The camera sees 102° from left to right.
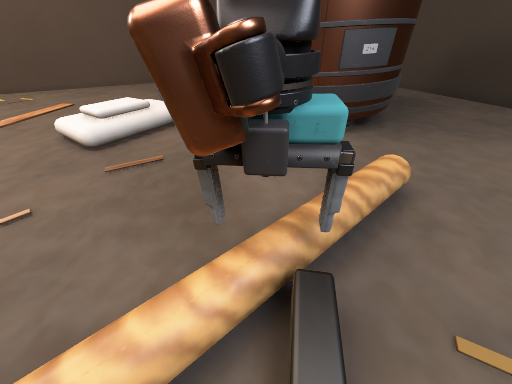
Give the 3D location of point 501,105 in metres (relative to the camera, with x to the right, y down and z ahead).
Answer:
(1.044, -0.368, 0.874)

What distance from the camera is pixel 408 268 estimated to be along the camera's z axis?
0.278m

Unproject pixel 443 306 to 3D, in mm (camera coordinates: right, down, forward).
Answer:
(216, 132, 237)

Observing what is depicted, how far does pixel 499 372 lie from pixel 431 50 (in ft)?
4.871

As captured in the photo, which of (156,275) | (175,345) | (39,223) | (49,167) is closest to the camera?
(175,345)

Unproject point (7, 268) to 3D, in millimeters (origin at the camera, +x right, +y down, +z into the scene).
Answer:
(-371, 114, 306)

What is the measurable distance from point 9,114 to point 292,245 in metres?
1.795

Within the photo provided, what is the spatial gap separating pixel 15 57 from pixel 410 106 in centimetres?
300.1

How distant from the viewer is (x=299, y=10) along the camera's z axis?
109mm

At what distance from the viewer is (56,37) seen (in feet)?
5.771

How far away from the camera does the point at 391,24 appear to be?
55.5 centimetres

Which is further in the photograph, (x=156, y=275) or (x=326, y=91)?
(x=326, y=91)

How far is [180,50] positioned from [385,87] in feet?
2.537

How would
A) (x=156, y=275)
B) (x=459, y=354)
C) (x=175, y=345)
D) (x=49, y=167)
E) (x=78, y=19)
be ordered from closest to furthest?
(x=175, y=345) < (x=459, y=354) < (x=156, y=275) < (x=49, y=167) < (x=78, y=19)

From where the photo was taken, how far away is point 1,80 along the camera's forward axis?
1.830 meters

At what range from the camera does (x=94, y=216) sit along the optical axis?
0.396 m

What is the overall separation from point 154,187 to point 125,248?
0.582 feet

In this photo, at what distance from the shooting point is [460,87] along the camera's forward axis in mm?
1004

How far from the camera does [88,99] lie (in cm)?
145.9

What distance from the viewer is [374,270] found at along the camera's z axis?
10.93 inches

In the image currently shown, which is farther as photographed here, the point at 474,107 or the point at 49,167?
the point at 474,107

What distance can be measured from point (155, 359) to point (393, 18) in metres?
0.838

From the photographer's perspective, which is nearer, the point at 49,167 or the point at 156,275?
the point at 156,275
